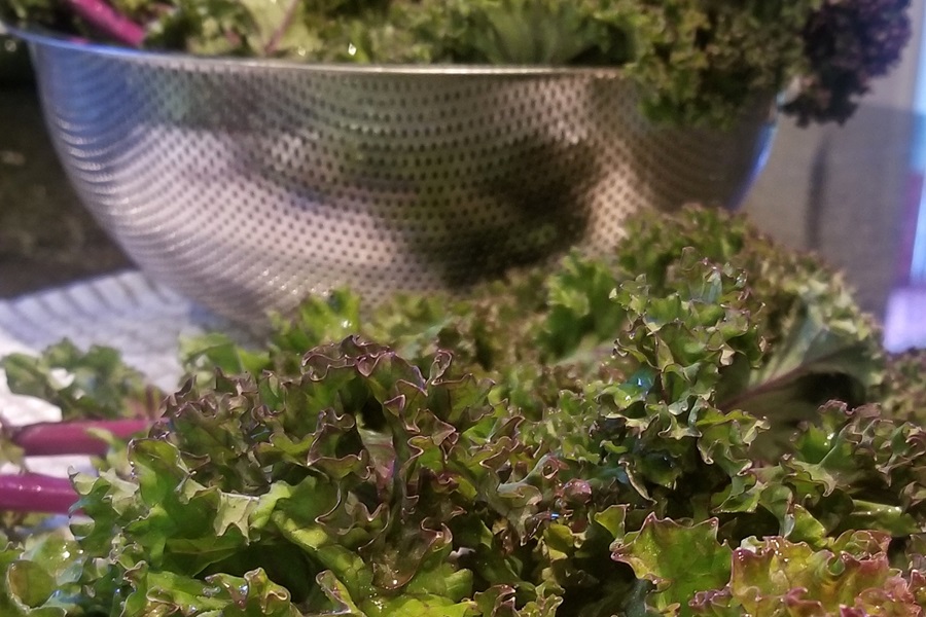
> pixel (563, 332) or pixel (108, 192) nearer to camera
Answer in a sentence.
Pixel (563, 332) sits closer.
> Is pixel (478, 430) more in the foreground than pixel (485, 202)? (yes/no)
yes
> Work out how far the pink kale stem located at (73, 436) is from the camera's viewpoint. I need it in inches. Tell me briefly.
About 16.1 in.
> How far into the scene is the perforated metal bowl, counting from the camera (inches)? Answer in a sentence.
It's about 17.9 in away.
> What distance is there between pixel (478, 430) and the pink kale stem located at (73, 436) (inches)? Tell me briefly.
Around 6.0 in, point to point.
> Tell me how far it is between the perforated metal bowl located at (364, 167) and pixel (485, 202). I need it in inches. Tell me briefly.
Around 1.8 in.
